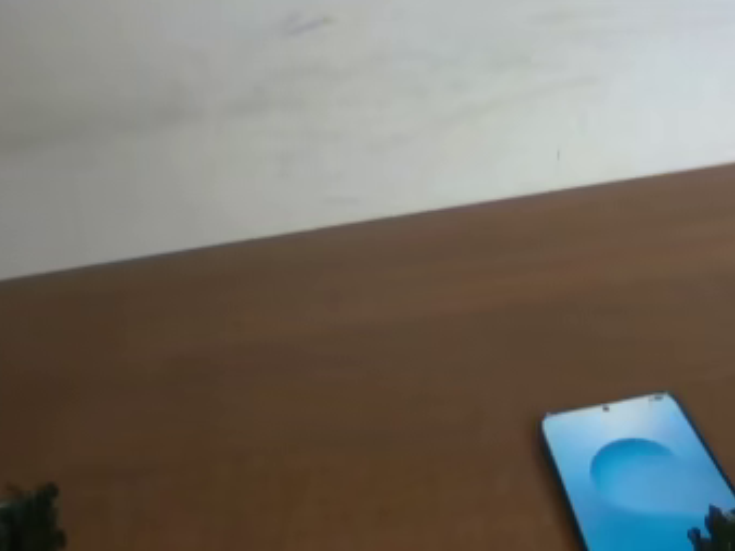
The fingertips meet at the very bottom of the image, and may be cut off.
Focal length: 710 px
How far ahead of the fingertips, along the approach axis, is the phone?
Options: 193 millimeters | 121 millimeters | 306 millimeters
193 millimeters

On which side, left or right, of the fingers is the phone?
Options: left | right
right

